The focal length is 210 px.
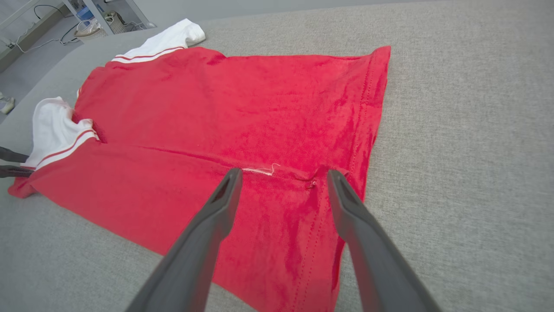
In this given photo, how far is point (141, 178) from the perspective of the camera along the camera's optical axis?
21.6cm

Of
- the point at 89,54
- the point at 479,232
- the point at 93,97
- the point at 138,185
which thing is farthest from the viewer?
the point at 89,54

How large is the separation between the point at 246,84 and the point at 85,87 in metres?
0.29

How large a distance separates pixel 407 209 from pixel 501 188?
0.07m

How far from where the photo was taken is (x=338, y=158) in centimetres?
16.9

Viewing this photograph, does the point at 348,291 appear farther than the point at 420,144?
No

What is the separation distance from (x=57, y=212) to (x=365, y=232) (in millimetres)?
331

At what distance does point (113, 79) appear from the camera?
0.33 m

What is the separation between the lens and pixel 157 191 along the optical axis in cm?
20.3

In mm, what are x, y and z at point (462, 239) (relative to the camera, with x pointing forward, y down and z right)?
(131, 54, 120)

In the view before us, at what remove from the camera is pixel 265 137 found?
19.8 centimetres

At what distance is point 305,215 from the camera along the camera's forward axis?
6.04 inches

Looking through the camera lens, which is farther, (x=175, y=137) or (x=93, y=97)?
(x=93, y=97)

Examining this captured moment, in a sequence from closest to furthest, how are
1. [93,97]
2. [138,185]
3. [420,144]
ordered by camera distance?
[420,144]
[138,185]
[93,97]

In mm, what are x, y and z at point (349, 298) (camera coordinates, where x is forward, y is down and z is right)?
(134, 91, 48)

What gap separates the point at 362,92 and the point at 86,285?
312mm

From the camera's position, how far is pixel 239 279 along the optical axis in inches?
5.89

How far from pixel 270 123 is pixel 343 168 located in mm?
82

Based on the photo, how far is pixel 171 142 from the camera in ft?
0.74

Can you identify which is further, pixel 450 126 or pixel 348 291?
pixel 450 126

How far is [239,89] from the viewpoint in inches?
9.46

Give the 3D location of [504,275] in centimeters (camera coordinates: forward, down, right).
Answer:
(11.8, 7.1, 13.7)

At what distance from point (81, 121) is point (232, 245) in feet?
0.88
